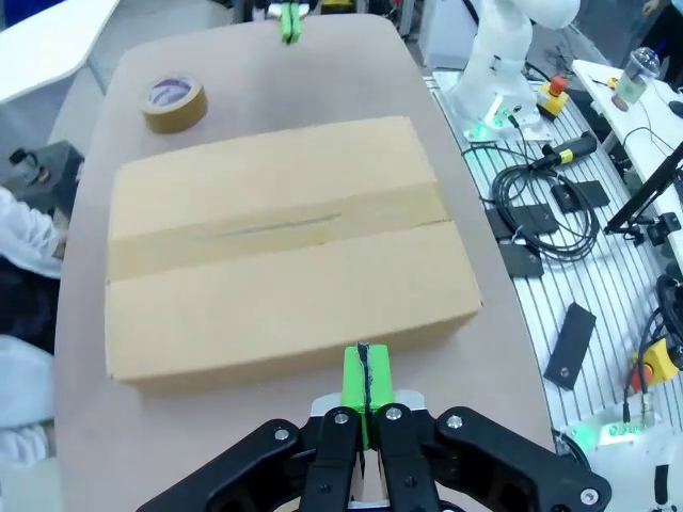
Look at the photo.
Less than 0.21 metres between the lens and the carton seen at [283, 239]? -> no
Less than 1 metre between the lens and the surface at [603, 17]? -> no
Less than 1.2 metres between the lens and the floor seen at [589, 47]? -> no
Less than 1 metre between the lens and the tape roll seen at [175, 99]? -> yes
Less than 0.2 metres between the lens and the surface at [480, 284]? -> no
